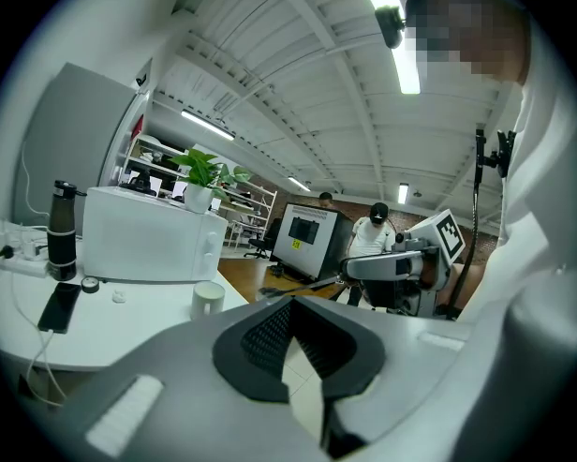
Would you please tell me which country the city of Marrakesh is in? Marrakesh is in Morocco.
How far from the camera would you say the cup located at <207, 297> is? 0.29m
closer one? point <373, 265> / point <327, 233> point <373, 265>
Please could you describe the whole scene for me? A fisheye camera looks out over a grey and black gripper into a bright room with a white beamed ceiling and strip lights. On the left, a white table holds a mug, a phone, a dark bottle and a white appliance with a leafy potted plant on top. On the right, a person whose face is blurred is close to the camera, and farther back someone in a white top and dark cap stands near some equipment.
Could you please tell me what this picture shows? It is a wide-angle view from a gripper-mounted camera in a workshop-like room, with a white table of everyday items on the left and robotic equipment and people on the right.
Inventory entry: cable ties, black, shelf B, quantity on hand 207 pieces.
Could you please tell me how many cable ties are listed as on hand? The entry lists 207 pieces on hand.
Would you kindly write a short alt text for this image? Fisheye view past a dark gripper toward a white table, a potted plant and people in a bright workshop.
